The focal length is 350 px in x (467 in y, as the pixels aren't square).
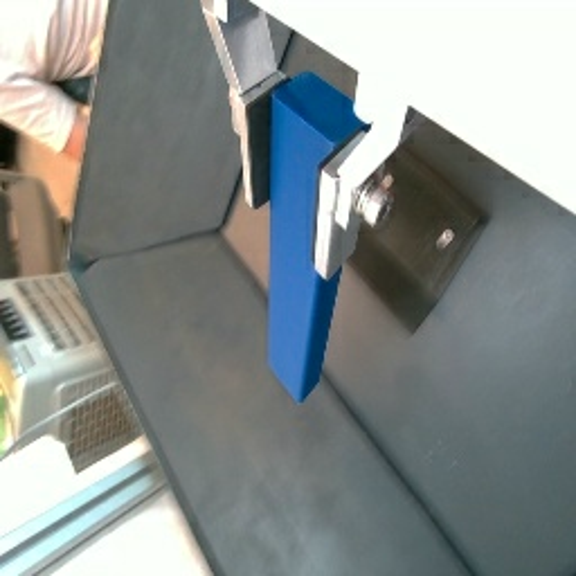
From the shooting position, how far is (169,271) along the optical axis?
21.16 inches

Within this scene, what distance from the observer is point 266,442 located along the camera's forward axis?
0.429 metres

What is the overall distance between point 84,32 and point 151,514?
0.746 meters

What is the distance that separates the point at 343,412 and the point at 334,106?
1.154 ft

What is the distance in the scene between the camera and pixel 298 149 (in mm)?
128

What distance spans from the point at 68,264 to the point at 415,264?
524mm

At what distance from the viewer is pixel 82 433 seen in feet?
3.341

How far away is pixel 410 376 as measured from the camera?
39.0 cm

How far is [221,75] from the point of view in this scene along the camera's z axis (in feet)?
1.495

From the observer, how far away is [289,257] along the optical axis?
164 mm

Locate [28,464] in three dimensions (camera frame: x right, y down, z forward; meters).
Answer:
(-0.343, 0.180, 0.470)

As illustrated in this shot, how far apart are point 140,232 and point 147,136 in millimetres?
116

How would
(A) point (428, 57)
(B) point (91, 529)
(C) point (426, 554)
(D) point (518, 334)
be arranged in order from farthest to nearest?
(B) point (91, 529), (C) point (426, 554), (D) point (518, 334), (A) point (428, 57)

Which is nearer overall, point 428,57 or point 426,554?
point 428,57

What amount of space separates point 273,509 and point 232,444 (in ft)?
0.247

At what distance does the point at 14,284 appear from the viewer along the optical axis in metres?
1.119

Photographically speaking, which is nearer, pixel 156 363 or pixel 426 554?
pixel 426 554

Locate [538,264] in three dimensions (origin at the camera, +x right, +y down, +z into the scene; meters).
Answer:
(0.230, -0.016, 0.311)

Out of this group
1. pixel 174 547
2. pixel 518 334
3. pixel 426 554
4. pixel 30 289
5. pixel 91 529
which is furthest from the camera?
pixel 30 289

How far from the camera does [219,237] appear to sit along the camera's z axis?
1.810 ft

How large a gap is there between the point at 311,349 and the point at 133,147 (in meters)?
0.414

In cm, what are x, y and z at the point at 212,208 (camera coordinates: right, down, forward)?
(-10.4, -9.0, 53.1)

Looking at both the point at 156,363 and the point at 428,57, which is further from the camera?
the point at 156,363
